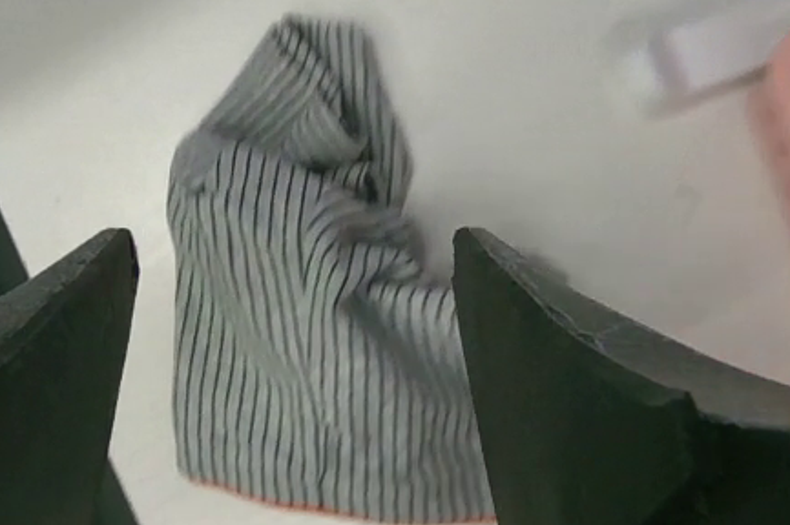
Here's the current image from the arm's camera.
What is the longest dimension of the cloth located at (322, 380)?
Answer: approximately 22.1 centimetres
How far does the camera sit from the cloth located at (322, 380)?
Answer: approximately 31.9 centimetres
